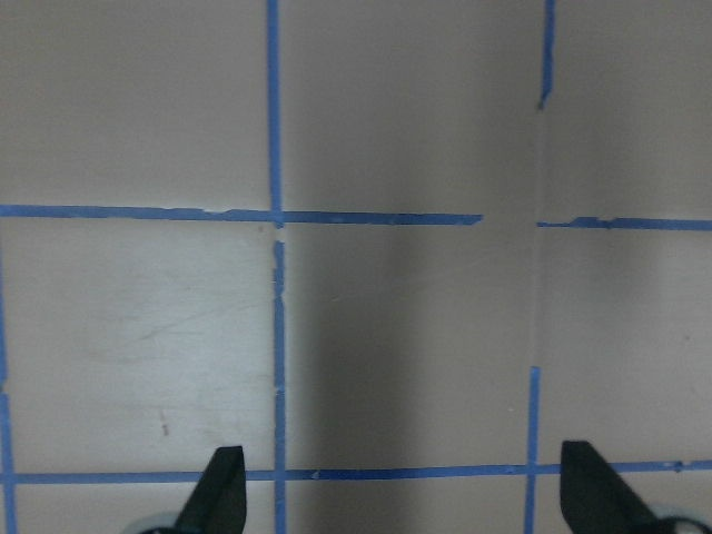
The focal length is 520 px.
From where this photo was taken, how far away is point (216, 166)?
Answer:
45cm or so.
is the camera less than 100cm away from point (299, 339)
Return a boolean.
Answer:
True
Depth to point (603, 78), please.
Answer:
The camera is 47cm from point (603, 78).
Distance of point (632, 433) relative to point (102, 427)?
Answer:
Around 50cm.
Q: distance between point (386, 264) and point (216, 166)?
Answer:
Around 17cm.
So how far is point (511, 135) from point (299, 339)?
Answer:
Around 27cm.
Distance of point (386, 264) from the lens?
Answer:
Its depth is about 47cm.
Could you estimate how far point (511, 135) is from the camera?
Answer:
Roughly 47cm from the viewpoint.
